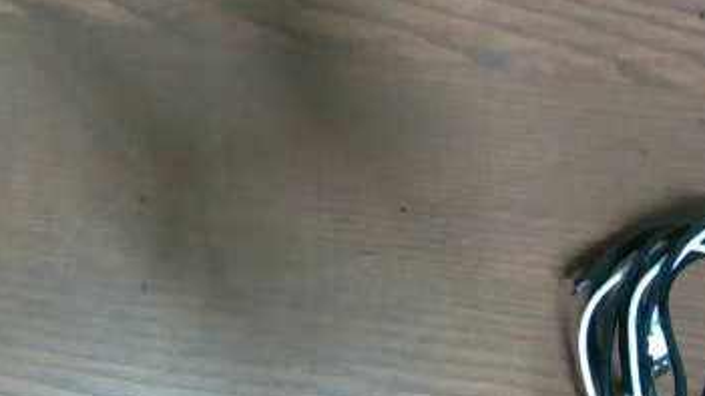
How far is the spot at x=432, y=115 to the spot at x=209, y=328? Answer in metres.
0.150 m.
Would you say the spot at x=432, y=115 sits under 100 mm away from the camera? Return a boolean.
False
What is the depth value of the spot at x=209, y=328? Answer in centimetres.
28.9 cm.
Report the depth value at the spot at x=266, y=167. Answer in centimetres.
31.0 cm.
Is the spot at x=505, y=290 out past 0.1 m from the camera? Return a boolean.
True
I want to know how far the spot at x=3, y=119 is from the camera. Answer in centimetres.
29.0 cm.
